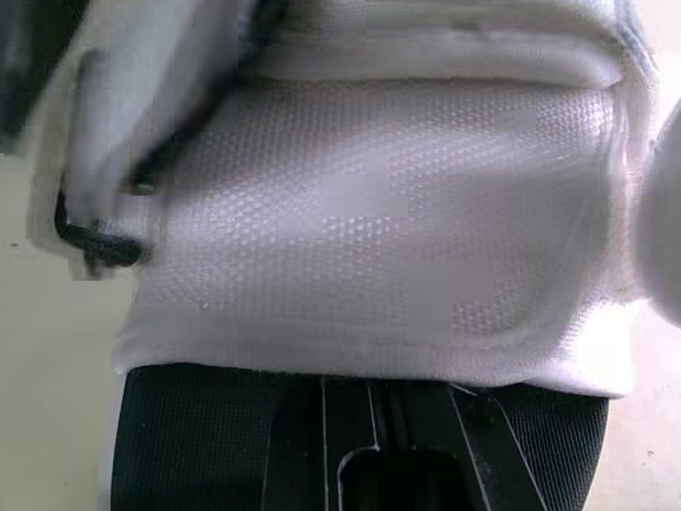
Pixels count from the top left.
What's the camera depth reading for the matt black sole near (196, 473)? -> Roughly 8.9 cm.
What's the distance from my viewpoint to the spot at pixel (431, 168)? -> Roughly 7.8 cm.
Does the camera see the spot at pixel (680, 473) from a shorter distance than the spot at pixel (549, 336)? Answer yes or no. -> No.
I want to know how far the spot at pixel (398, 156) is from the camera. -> Roughly 7.8 cm.
